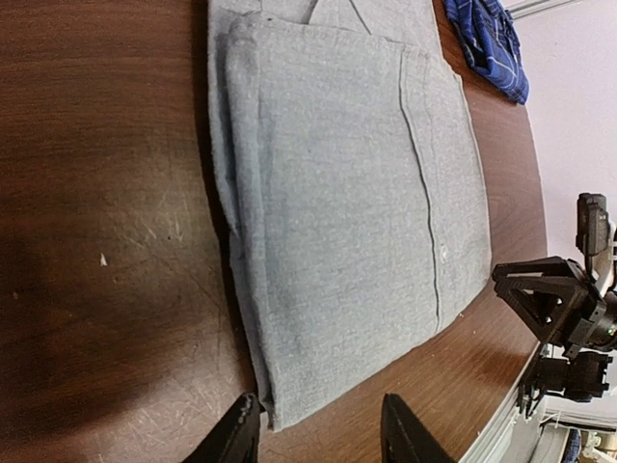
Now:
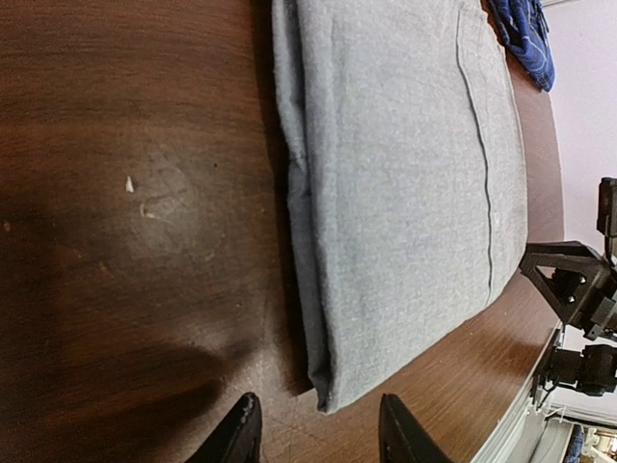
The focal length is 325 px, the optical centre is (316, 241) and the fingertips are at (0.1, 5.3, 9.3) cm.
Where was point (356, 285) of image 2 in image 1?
[290, 327]
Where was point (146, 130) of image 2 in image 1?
[111, 215]
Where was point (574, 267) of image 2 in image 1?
[550, 289]
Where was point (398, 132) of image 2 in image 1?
[327, 192]
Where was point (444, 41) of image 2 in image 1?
[386, 88]
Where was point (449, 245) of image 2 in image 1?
[386, 284]
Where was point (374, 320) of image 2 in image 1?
[309, 356]
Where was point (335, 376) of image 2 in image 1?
[275, 402]
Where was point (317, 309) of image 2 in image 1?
[258, 348]
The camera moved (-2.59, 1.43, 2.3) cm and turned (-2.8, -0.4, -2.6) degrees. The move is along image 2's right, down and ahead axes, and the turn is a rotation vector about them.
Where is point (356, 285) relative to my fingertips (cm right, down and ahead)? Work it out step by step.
Match in image 1: (290, 327)
Lens distortion: small
Corrected for the turn = (290, 327) rotated by (2.8, 0.4, 2.6) degrees = (289, 309)
Shift in x = 289 - 356 = -67 px
Pixels from centre = 289 - 316 = -27 px
Depth = (focal length · move right - pixels from centre · move ahead) / shift = (325 · (-2.59) - (-27) · 2.3) / (-67) = (-841.75 - (-62.1)) / (-67) = -779.65 / (-67) = 11.6 cm
Right of the camera = (x - centre x) · depth / focal length = (356 - 316) · 11.6 / 325 = 1.4 cm
Down from the camera = (y - centre y) · depth / focal length = (285 - 241) · 11.6 / 325 = 1.6 cm
From the fingertips = (right, down, depth) - fingertips = (1.4, 1.6, 11.6) - (0.1, 5.3, 9.3) = (1.3, -3.7, 2.3) cm
If I closed now, would that point be between the fingertips? no
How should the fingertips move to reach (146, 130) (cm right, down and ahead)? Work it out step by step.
Match in image 1: (111, 215)
Lens distortion: too large to triangulate
Estimated depth ≈ 8.3 cm
Right of the camera ≈ -5.0 cm
Down from the camera ≈ -3.2 cm
From the fingertips = (right, down, depth) - fingertips = (-5.0, -3.2, 8.3) - (0.1, 5.3, 9.3) = (-5.1, -8.5, -1.0) cm
If I closed now, would that point be between the fingertips? no
